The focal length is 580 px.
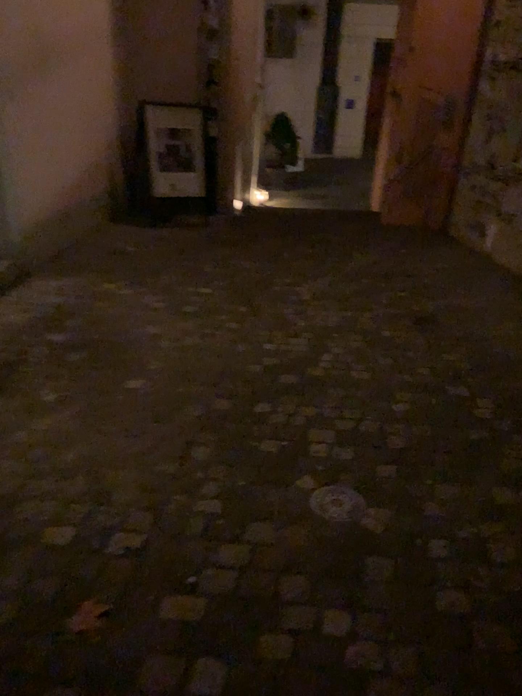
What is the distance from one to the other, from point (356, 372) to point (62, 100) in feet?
9.64

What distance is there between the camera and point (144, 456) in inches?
86.9

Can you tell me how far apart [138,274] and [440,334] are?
2.15m

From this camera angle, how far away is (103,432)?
2.35 metres

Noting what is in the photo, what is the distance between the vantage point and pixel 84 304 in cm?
368

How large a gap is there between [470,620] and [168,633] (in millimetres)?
797

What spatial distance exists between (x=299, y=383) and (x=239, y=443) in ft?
2.11

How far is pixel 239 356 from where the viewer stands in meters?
3.18

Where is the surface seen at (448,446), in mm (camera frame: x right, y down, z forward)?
(766, 428, 2346)

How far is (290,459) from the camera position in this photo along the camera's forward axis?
7.38 feet

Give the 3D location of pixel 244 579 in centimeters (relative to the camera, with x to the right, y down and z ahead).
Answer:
(-4, 69, 166)

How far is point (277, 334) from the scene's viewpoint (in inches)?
138

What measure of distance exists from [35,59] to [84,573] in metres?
3.46

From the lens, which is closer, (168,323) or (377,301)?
(168,323)

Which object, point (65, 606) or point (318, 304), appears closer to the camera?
point (65, 606)

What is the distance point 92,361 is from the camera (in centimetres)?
296

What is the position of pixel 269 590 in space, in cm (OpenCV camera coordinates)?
(3, 70, 162)

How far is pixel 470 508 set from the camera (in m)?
1.95

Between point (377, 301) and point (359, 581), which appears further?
point (377, 301)

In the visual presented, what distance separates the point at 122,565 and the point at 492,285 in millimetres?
3490

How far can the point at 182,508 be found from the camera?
1937 millimetres

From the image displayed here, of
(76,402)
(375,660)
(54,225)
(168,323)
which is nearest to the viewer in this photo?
(375,660)

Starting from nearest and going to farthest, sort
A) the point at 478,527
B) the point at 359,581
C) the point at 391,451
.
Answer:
the point at 359,581, the point at 478,527, the point at 391,451
